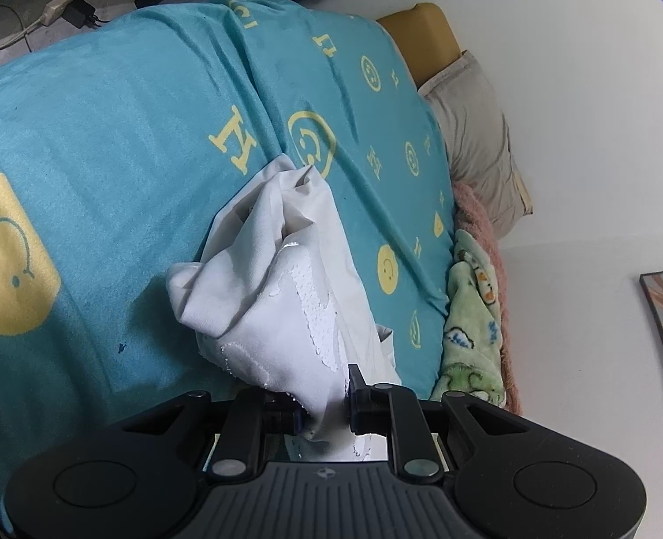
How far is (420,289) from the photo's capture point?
2.015 feet

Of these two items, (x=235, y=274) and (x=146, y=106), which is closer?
(x=235, y=274)

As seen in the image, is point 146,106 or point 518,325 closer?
point 146,106

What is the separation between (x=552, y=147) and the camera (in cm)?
102.7

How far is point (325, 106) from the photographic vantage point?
1.184 ft

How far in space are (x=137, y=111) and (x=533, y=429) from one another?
0.818 feet

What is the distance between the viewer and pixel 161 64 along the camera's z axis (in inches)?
7.33

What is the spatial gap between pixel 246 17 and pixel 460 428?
39.1 cm

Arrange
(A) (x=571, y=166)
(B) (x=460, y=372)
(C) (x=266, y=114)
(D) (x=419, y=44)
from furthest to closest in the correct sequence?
(A) (x=571, y=166) → (D) (x=419, y=44) → (B) (x=460, y=372) → (C) (x=266, y=114)

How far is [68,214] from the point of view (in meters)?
0.126

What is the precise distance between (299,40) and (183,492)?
448 millimetres

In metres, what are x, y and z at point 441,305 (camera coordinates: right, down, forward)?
(0.249, 0.078, 0.718)

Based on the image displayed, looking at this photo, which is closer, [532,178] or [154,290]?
[154,290]

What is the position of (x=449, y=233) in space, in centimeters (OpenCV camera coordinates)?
(34.3, -10.6, 91.3)

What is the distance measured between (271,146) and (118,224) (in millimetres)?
154

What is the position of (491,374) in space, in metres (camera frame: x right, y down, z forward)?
(0.378, 0.240, 0.679)

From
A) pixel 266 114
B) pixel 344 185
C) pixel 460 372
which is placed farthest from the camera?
pixel 460 372

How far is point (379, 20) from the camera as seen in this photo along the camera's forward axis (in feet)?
2.821

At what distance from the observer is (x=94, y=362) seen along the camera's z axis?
123mm

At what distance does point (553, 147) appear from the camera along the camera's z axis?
1026 millimetres

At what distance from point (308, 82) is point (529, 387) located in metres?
1.041

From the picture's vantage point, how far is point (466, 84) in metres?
0.867

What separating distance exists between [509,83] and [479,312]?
0.868m
